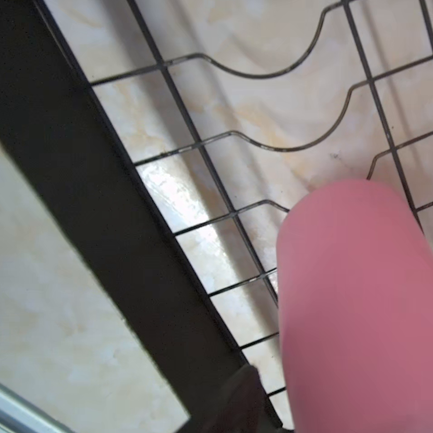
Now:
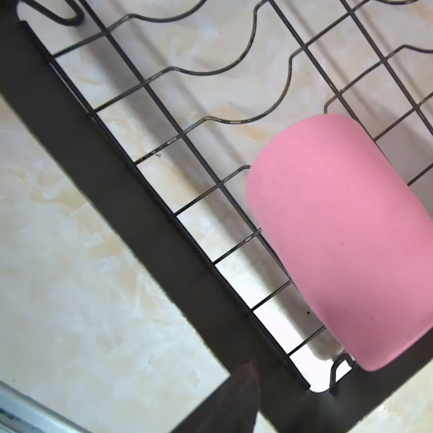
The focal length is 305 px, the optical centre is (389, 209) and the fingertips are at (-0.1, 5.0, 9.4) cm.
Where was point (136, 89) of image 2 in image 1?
[150, 70]
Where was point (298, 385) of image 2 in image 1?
[270, 422]
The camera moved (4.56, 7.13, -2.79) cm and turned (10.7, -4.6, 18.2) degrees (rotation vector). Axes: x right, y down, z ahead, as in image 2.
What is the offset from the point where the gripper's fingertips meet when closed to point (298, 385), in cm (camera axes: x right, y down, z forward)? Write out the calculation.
Match in image 1: (270, 422)
Lens distortion: small
Without the rotation = (270, 422) rotated by (-10.7, 4.6, -18.2) degrees = (371, 543)
Parallax in y = 543 - 385 = 158 px
Pixels from centre = 543 - 209 = 334 px
Depth = (focal length × move down - pixels from centre × move ahead) / parallax = (305 × 7.13 - 334 × (-2.79)) / 158 = (2174.65 - (-931.86)) / 158 = 3106.51 / 158 = 19.7 cm
Right of the camera ≈ -5.9 cm
Down from the camera ≈ 10.7 cm
Offset = (right, down, depth) - fingertips = (-5.9, 10.7, 19.7) - (-0.1, 5.0, 9.4) = (-5.8, 5.7, 10.3) cm
Between the fingers? no
